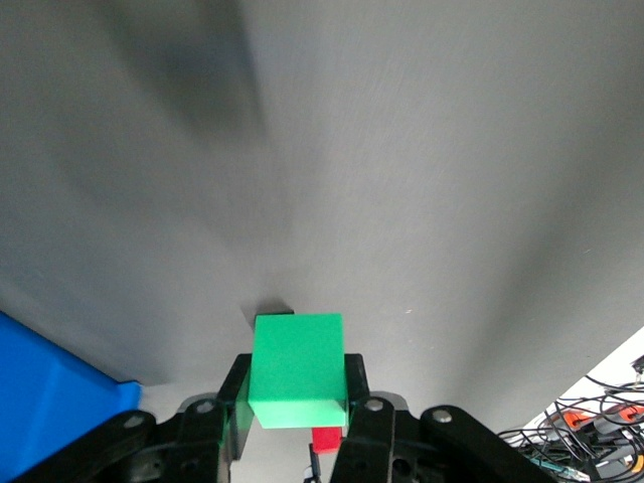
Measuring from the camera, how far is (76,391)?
34.1cm

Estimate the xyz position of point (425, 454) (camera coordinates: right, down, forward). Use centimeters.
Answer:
(2.7, 5.6, 10.5)

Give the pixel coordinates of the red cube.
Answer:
(326, 438)

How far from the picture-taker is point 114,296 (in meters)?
0.292

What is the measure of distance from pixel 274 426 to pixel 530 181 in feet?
0.690

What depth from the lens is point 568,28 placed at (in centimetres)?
17.6

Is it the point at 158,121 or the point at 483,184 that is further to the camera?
the point at 483,184

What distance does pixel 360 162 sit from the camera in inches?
8.73

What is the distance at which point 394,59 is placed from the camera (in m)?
0.179

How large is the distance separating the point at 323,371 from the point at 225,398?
3.4 centimetres

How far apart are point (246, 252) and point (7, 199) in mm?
137

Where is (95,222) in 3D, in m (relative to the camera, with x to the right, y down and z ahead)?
(-0.140, -0.014, 0.235)

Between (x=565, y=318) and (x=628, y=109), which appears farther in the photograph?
(x=565, y=318)

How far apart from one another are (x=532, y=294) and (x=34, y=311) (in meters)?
0.417

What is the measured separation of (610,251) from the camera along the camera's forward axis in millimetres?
316

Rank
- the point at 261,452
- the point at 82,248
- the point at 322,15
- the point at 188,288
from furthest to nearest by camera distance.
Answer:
the point at 261,452 > the point at 188,288 > the point at 82,248 > the point at 322,15

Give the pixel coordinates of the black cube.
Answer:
(276, 312)

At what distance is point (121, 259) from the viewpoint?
262 millimetres

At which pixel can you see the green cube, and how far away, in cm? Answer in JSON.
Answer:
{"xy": [297, 369], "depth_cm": 13.8}

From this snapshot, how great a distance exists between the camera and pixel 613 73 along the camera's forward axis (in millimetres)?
196
